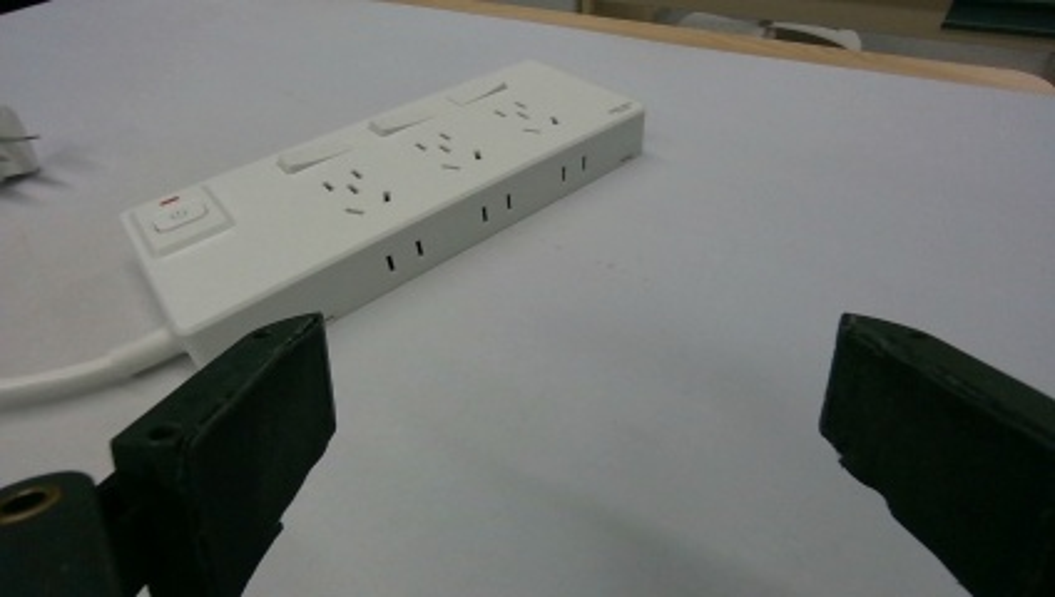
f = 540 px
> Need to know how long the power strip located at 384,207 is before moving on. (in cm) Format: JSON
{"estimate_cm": 20.7}
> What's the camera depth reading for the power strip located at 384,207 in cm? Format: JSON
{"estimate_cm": 20.1}
